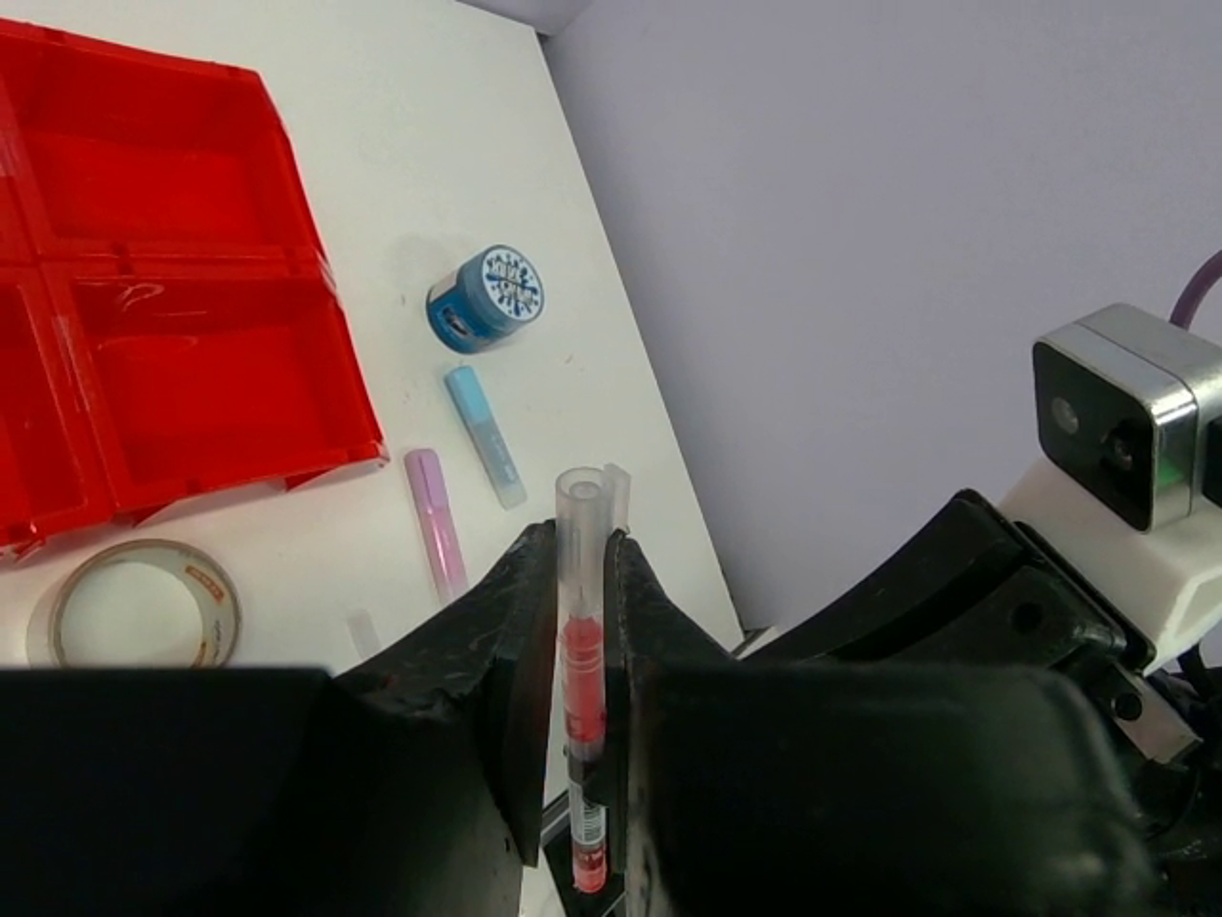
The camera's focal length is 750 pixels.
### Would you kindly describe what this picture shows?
A black robot gripper holds a clear and red pen above a white table with a red compartment tray, a roll of tape, a blue jar and pink and blue markers, while another robot arm with a camera is visible on the right.

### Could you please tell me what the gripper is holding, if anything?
A clear-capped pen with red inside

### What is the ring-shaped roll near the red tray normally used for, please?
Sticking or sealing things

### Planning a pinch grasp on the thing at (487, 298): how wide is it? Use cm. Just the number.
6.2

